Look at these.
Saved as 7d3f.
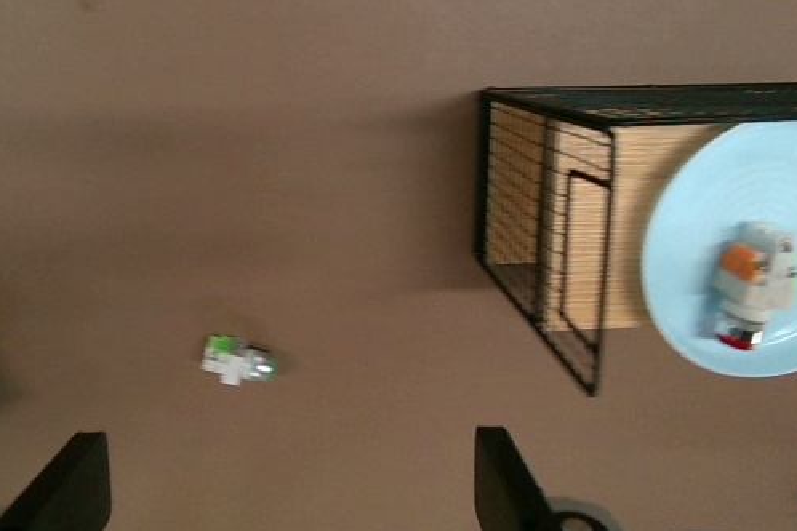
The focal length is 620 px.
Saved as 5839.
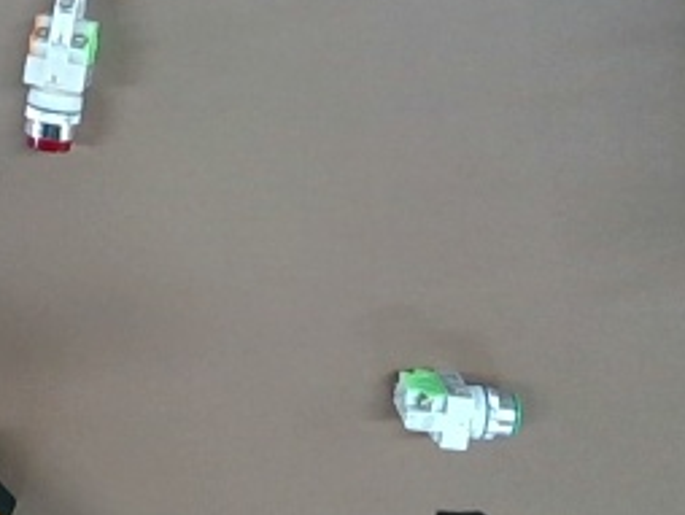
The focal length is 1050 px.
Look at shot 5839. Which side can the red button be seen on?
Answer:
left
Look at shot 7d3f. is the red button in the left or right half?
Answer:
right
